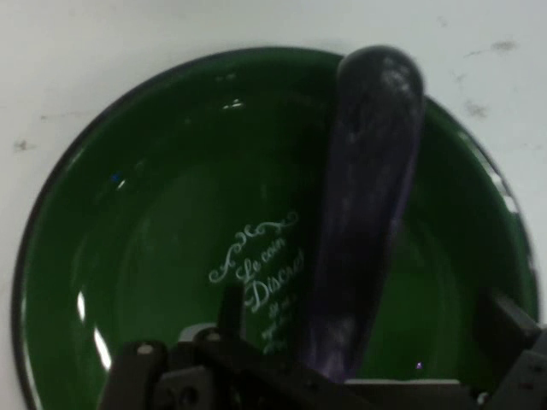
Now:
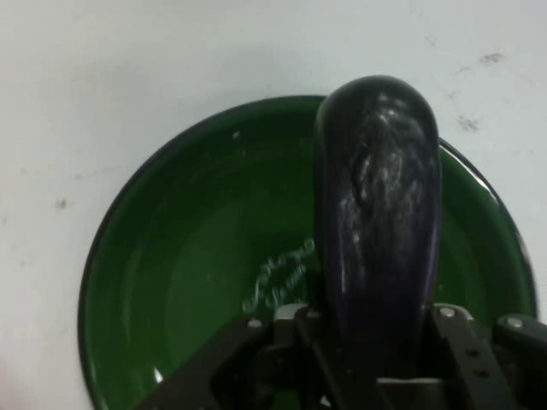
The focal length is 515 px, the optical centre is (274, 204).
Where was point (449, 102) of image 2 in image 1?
[456, 85]
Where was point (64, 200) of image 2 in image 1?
[24, 142]
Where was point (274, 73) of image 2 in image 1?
[275, 34]
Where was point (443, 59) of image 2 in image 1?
[454, 40]
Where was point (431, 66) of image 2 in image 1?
[441, 46]
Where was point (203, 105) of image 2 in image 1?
[194, 59]
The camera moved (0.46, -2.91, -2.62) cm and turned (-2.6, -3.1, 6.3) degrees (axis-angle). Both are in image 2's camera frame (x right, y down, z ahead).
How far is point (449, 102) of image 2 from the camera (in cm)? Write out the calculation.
Match in image 1: (456, 85)
Lens distortion: small
Without the rotation = (456, 85) rotated by (2.6, 3.1, -6.3) degrees = (474, 36)
Parallax in y = 36 - 102 = -66 px
Pixels from centre = 36 - 204 = -168 px
Depth = (focal length * move down - pixels from centre * move ahead) / parallax = (515 * (-2.91) - (-168) * (-2.62)) / (-66) = (-1498.65 - 440.16) / (-66) = -1938.81 / (-66) = 29.4 cm
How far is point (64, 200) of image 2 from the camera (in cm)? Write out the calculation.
Match in image 1: (24, 142)
Lens distortion: small
Without the rotation = (24, 142) rotated by (2.6, 3.1, -6.3) degrees = (50, 146)
Parallax in y = 146 - 200 = -54 px
Pixels from centre = 146 - 204 = -58 px
Depth = (focal length * move down - pixels from centre * move ahead) / parallax = (515 * (-2.91) - (-58) * (-2.62)) / (-54) = (-1498.65 - 151.96) / (-54) = -1650.61 / (-54) = 30.6 cm
